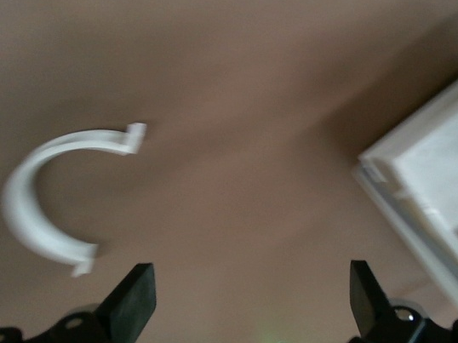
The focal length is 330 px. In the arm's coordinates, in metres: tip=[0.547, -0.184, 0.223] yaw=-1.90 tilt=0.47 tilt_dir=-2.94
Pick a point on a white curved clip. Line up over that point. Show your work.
White curved clip: at (29, 225)
Where the gripper would land: (211, 104)
Gap right in the image ≈ -0.210 m
Gap up in the image ≈ -0.107 m
Image right, in the arm's axes = (cos(yaw), sin(yaw)) = (cos(-1.90), sin(-1.90)) = (-0.323, -0.946)
Image up, in the arm's axes = (-sin(yaw), cos(yaw)) = (0.946, -0.323)
Move = gap right × image right + gap up × image up = -0.210 × (-0.323, -0.946) + (-0.107) × (0.946, -0.323) = (-0.033, 0.233) m
Target = tip + move = (0.547, -0.184) + (-0.033, 0.233) = (0.514, 0.049) m
Length of the move = √((-0.033)² + 0.233²) = 0.235 m
Lined up before moving (within 0.02 m)? 0.235 ≥ 0.02, so no
